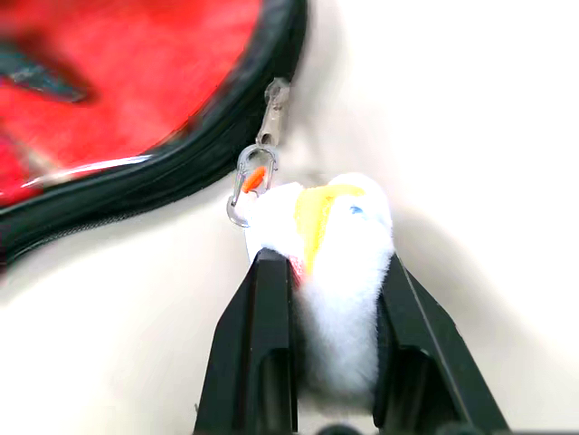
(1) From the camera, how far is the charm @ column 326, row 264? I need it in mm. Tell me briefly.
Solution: Measured from the camera, the charm @ column 326, row 264 is 70 mm away.
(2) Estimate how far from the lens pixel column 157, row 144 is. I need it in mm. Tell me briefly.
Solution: The distance from the camera to pixel column 157, row 144 is 118 mm.
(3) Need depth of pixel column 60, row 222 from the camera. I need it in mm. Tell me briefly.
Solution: The z-distance from the camera to pixel column 60, row 222 is 121 mm.
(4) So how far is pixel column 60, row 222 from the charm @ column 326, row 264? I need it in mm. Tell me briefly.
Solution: The distance from pixel column 60, row 222 to the charm @ column 326, row 264 is 100 mm.
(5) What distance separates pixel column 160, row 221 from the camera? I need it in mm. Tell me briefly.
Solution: Seen from the camera, pixel column 160, row 221 lies at a depth of 126 mm.
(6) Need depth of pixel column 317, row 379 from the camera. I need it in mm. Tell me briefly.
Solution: The z-distance from the camera to pixel column 317, row 379 is 66 mm.
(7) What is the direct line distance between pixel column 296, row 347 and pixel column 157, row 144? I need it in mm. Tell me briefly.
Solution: Pixel column 157, row 144 lies at a distance from pixel column 296, row 347 of about 83 mm.
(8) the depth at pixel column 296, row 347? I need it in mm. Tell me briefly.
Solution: Pixel column 296, row 347 appears at a camera distance of 69 mm.
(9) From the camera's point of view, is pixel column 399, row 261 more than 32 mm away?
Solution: Yes
